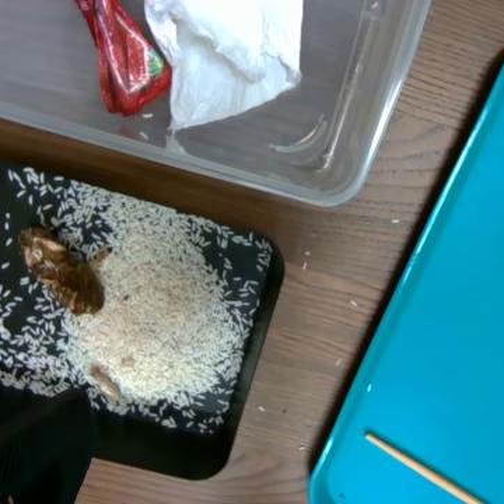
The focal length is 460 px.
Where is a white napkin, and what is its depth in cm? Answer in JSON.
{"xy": [226, 39], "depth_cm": 26.4}
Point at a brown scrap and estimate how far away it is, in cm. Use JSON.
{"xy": [58, 268], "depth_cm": 30.5}
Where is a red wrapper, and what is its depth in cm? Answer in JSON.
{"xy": [136, 74], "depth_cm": 27.7}
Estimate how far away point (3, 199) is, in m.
0.313
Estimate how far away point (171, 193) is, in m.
0.318
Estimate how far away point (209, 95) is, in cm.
27.9
